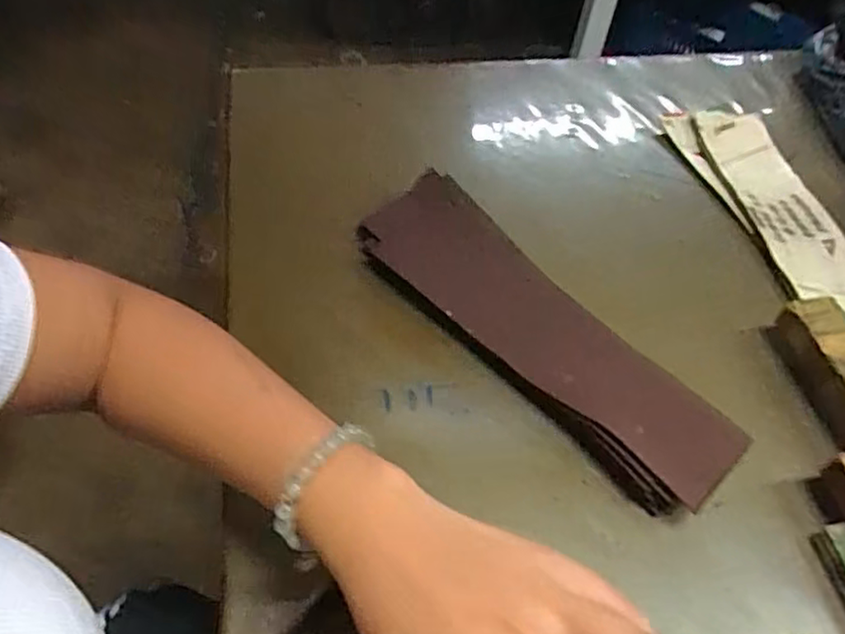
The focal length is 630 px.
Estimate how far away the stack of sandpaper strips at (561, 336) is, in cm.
45.6
